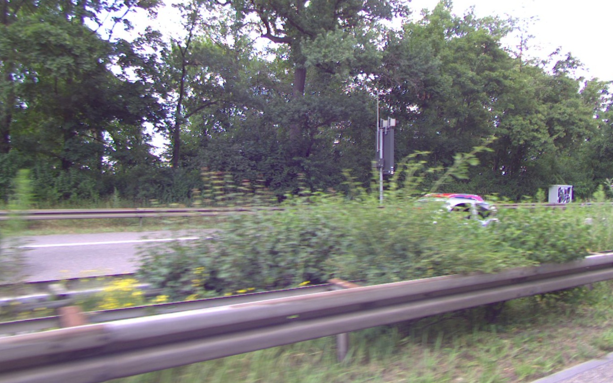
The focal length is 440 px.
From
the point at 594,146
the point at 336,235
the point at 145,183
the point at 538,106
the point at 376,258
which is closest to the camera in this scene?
the point at 376,258

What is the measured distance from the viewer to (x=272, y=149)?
22734mm

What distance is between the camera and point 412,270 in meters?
3.89

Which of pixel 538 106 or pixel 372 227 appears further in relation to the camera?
pixel 538 106

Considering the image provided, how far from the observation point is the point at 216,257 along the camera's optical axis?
4.46 m

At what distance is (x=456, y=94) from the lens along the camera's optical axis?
29908 millimetres

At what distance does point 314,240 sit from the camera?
462 cm

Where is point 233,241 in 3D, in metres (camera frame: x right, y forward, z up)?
(-0.78, 4.65, -0.51)

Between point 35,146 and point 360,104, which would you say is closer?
point 35,146

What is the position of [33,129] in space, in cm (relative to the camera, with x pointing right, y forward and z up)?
(-1323, 2030, 286)

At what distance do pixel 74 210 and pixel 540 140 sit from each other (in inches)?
1096

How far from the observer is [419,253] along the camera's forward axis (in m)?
4.12

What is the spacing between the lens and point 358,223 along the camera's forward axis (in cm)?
424

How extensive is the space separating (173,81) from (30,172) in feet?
25.8

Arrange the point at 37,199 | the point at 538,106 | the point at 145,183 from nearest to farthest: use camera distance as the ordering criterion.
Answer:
the point at 37,199 → the point at 145,183 → the point at 538,106

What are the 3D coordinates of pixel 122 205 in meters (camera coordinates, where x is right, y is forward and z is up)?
(-7.97, 18.51, -0.59)

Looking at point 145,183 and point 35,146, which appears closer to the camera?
point 35,146

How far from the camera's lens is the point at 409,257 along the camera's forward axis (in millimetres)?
3935

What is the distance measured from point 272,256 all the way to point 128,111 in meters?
16.0

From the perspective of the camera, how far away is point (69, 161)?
20020mm

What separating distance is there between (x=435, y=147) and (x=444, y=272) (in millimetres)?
27632

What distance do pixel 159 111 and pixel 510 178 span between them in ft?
85.2

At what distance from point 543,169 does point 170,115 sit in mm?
31534
